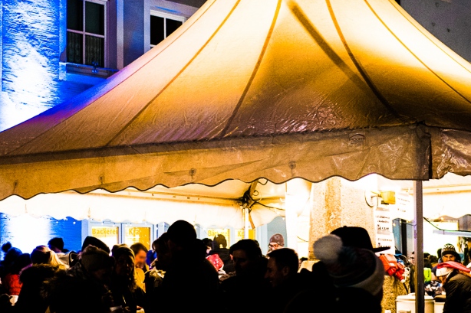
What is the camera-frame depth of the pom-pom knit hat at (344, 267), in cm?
412.9
